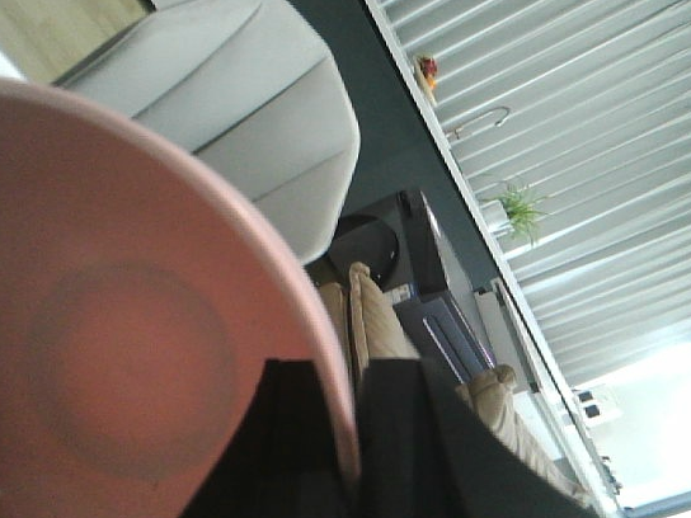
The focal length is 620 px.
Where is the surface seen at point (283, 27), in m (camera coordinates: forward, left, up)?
(0.988, 0.098, 0.370)

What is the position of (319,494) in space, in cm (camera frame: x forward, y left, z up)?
(7.7, 0.3, -2.9)

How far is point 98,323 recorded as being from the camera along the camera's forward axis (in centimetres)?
15.3

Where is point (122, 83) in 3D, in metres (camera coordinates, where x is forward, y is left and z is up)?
(0.879, 0.316, 0.249)

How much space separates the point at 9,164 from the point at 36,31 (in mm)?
2240

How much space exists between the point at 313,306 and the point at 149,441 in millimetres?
81

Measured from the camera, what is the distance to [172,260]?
5.70 inches

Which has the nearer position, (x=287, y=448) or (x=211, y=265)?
(x=287, y=448)

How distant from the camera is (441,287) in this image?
1.802 metres

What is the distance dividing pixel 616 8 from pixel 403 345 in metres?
2.697

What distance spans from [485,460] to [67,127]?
9.2 cm

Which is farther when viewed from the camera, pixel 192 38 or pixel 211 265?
pixel 192 38

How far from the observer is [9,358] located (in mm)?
156

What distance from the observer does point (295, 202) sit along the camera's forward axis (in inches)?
42.37

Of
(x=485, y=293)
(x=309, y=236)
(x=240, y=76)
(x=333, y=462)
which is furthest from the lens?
(x=485, y=293)

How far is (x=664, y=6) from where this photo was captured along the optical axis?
11.003 ft

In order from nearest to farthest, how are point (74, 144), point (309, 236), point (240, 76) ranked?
1. point (74, 144)
2. point (240, 76)
3. point (309, 236)

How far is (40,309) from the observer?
0.503 ft

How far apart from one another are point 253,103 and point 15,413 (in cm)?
93.2

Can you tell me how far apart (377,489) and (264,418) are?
21mm

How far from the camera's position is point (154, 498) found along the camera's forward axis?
15.7 centimetres

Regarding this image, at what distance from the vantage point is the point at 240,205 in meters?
0.107
